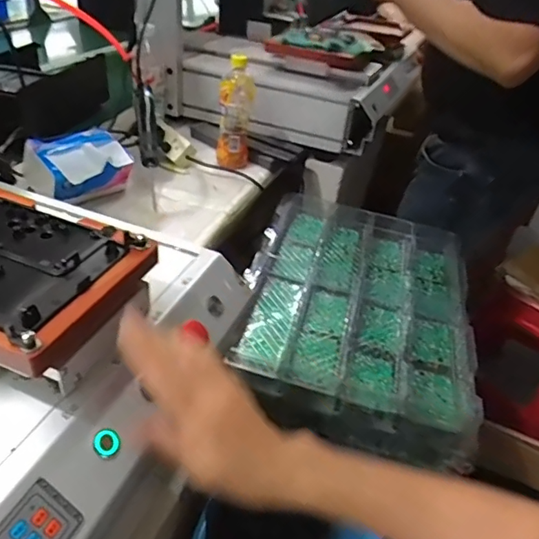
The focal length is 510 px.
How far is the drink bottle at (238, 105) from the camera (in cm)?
100.3
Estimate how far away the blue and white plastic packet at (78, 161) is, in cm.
88.4
